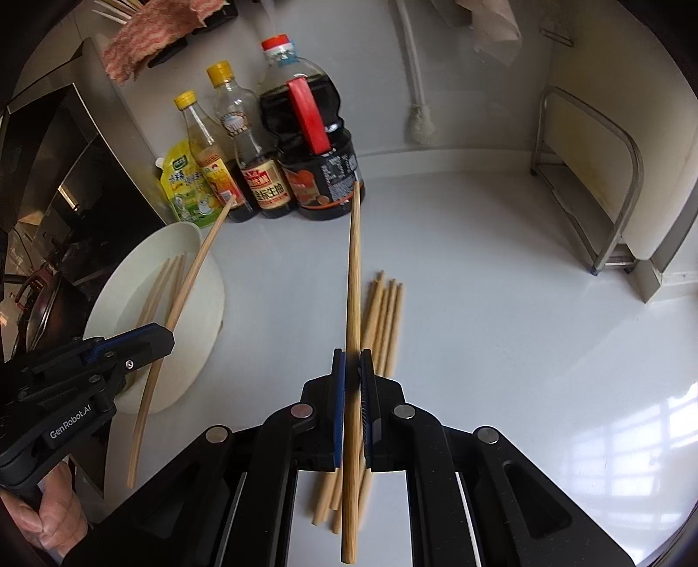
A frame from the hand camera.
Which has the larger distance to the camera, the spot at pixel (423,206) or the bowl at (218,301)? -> spot at pixel (423,206)
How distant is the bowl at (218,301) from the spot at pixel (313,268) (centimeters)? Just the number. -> 12.2
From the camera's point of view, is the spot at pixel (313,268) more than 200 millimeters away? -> Yes
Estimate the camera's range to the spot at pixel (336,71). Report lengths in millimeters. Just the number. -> 268
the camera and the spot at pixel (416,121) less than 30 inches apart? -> Yes
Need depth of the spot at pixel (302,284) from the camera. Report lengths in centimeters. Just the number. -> 30.9
